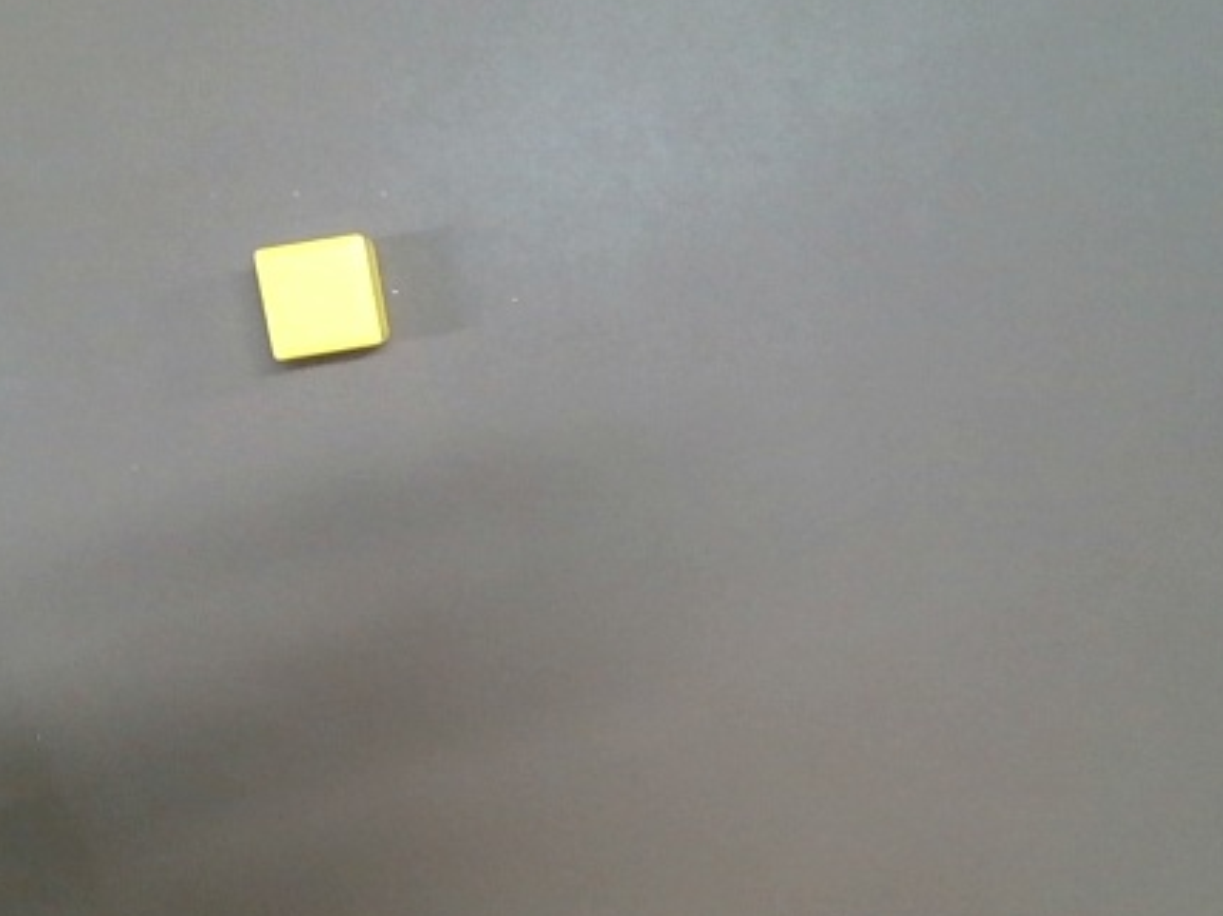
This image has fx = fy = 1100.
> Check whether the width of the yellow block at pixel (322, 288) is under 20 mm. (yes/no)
no
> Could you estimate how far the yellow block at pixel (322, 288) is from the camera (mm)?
500 mm
